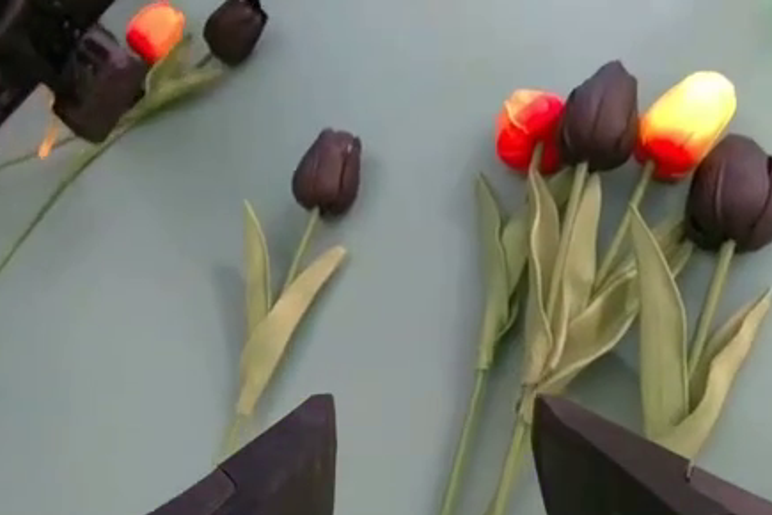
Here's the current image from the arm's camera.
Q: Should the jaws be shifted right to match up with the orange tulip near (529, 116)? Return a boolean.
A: true
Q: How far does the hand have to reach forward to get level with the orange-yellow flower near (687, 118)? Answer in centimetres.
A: 14.8
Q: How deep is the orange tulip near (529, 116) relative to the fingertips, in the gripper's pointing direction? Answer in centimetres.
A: 17.8
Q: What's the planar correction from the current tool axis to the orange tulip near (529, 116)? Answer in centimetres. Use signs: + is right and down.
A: 5.0, -5.0
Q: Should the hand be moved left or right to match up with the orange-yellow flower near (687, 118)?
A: right
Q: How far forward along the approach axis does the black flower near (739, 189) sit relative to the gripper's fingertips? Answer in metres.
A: 0.120
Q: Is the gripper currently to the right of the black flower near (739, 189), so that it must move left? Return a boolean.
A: false
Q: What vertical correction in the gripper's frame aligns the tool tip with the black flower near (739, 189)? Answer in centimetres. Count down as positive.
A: -2.6
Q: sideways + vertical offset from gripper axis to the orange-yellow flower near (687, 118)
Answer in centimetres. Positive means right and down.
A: 10.7, -5.1
